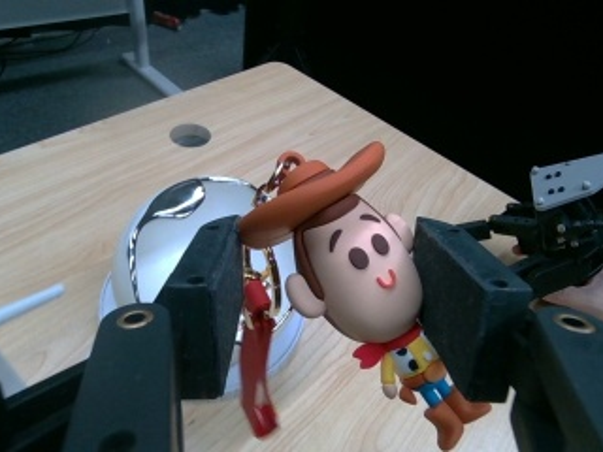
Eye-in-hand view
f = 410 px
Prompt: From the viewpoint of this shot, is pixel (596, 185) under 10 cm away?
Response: no

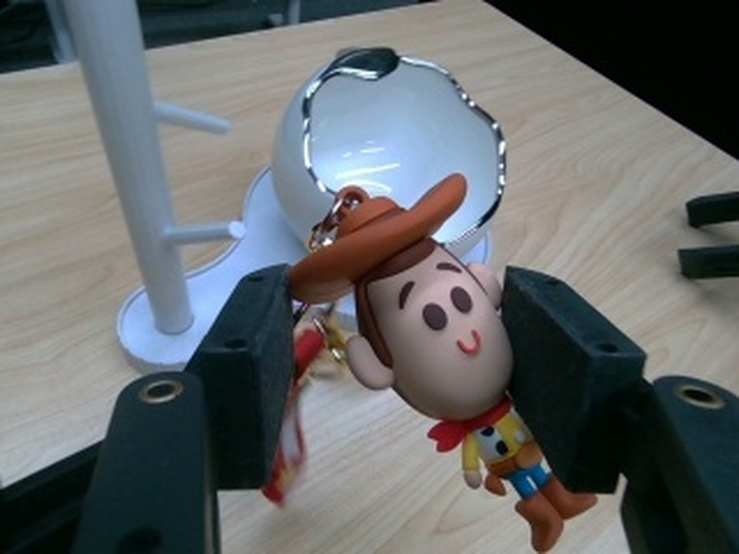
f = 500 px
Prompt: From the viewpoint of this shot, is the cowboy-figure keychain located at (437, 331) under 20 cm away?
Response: yes

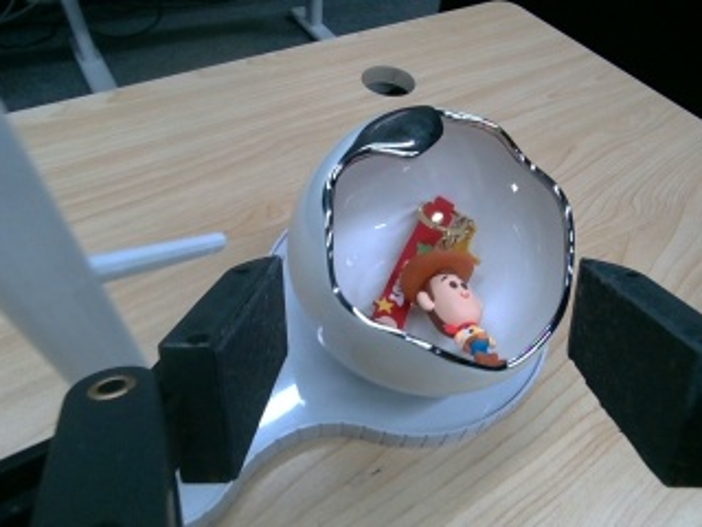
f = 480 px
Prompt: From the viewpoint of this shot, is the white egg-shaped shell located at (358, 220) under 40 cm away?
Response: yes

